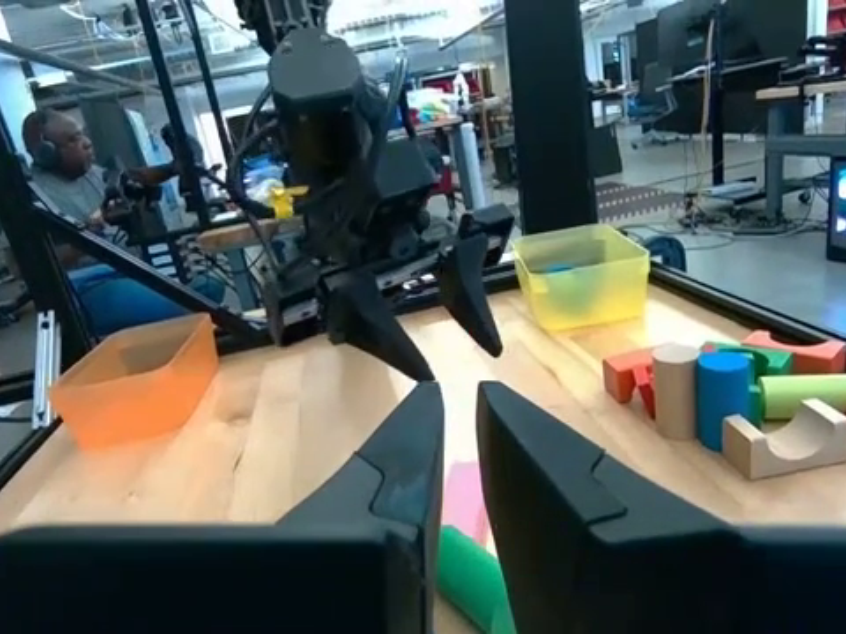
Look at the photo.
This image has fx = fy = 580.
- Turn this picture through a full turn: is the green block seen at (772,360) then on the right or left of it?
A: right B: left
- A
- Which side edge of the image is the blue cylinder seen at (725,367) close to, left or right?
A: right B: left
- A
